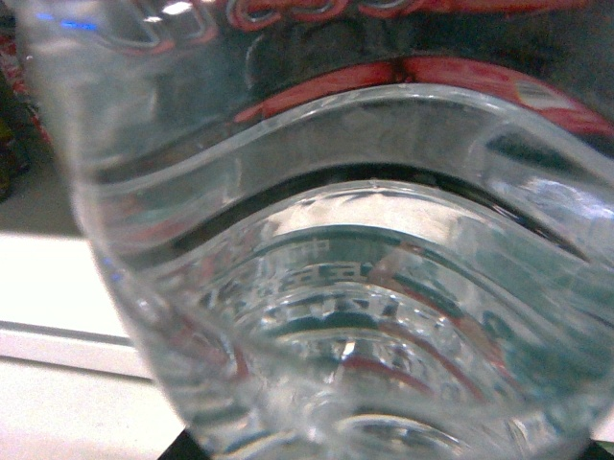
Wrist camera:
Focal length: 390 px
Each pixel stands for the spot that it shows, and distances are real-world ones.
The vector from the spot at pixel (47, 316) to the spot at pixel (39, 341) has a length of 2.6 centimetres.
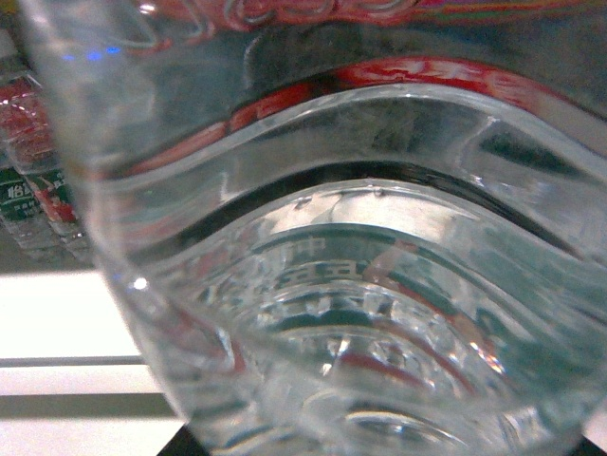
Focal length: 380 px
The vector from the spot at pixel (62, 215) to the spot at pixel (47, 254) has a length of 8.2 centimetres.
